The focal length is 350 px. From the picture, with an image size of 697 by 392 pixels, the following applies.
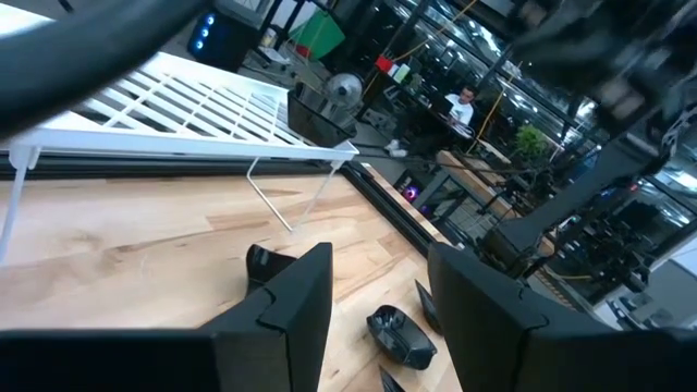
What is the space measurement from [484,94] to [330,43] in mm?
2306

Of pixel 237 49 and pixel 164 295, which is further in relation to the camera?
pixel 237 49

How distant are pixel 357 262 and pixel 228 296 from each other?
0.242m

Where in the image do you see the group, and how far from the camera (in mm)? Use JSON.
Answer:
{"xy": [401, 338], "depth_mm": 436}

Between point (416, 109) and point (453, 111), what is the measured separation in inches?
18.11

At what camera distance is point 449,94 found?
4.075 m

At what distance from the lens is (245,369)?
0.137 ft

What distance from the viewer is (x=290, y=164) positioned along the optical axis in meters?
0.680

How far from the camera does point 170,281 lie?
1.122 feet

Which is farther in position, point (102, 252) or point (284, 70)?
point (284, 70)

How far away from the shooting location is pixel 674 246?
9.589 ft

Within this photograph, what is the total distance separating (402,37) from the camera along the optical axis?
14.511 ft

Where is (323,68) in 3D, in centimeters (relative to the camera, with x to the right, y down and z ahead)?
(-39.2, -193.3, 516.7)

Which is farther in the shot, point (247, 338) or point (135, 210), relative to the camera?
point (135, 210)

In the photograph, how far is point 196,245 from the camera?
396 mm

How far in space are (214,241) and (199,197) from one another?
0.255 feet

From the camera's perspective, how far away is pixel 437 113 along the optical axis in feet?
13.260

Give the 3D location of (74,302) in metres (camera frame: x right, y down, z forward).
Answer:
(-0.220, 0.082, 0.278)
